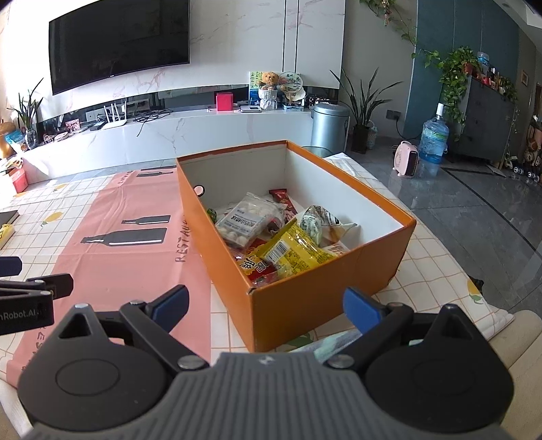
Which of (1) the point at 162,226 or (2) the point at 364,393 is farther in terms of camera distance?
(1) the point at 162,226

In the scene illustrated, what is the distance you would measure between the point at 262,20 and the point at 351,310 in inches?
81.62

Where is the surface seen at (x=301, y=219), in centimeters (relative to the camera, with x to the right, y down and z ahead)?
(4.4, 0.0, 36.2)

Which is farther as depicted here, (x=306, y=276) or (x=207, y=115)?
(x=207, y=115)

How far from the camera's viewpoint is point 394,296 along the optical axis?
1.041 feet

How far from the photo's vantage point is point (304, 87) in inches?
73.51

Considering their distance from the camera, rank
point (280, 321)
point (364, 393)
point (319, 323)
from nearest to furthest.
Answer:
1. point (364, 393)
2. point (280, 321)
3. point (319, 323)

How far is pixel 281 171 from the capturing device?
0.507m

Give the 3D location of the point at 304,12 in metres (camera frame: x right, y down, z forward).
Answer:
(0.268, -1.614, 1.487)

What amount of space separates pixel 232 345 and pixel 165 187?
397mm

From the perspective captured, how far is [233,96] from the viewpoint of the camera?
1.848 meters

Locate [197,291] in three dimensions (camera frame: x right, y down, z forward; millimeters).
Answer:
(-95, 93, 316)

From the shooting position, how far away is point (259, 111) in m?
1.731

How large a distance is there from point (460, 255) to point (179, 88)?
2.134 m

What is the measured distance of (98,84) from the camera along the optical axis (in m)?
1.483

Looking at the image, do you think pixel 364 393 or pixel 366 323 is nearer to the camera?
pixel 364 393

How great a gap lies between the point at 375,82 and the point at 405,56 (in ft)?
1.465

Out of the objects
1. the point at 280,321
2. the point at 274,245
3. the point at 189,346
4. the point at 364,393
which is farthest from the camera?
the point at 274,245

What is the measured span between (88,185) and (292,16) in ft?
6.118

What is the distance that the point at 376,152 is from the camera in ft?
6.739

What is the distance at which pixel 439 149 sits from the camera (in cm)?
196.1

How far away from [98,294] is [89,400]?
33.2 centimetres

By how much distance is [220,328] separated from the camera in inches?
10.77
